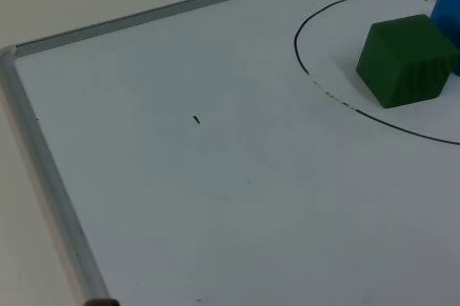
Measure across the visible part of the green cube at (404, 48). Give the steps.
True size ≈ 6.6 cm
Endpoints: (399, 19), (415, 101)
Size in pixels = √((415 − 399)² + (101 − 19)²) = 84 px
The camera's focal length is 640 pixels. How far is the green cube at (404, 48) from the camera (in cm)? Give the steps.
Distance = focal length × true size ÷ size in pixels = 640 × 6.6 ÷ 84 = 50.3 cm
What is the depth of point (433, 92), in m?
0.525
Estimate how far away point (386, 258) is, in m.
0.437
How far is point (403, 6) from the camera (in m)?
0.617
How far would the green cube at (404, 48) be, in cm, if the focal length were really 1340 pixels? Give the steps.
Distance = focal length × true size ÷ size in pixels = 1340 × 6.6 ÷ 84 = 105.3 cm
